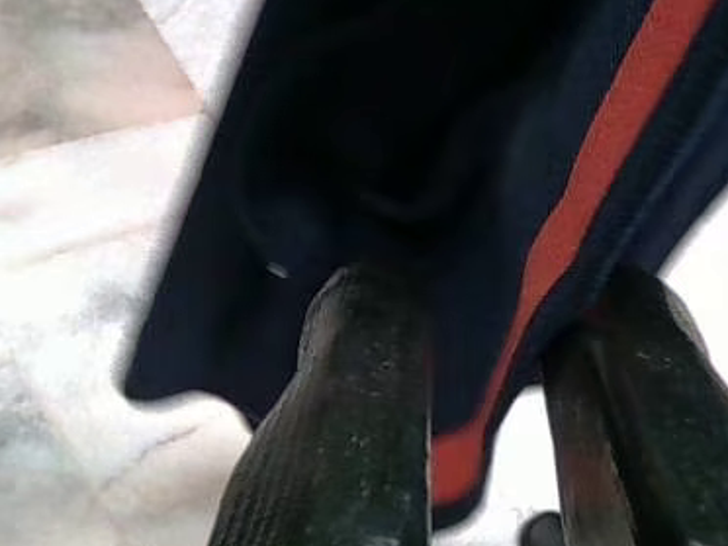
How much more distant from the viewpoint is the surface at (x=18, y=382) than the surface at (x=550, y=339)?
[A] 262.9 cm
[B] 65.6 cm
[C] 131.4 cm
[B] 65.6 cm
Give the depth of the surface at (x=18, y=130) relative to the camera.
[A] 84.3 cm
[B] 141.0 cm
[A] 84.3 cm
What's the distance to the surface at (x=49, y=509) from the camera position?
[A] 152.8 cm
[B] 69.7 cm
[B] 69.7 cm
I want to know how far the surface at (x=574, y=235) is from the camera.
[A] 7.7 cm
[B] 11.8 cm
[A] 7.7 cm
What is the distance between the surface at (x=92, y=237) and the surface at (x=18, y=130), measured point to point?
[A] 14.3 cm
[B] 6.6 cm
[A] 14.3 cm
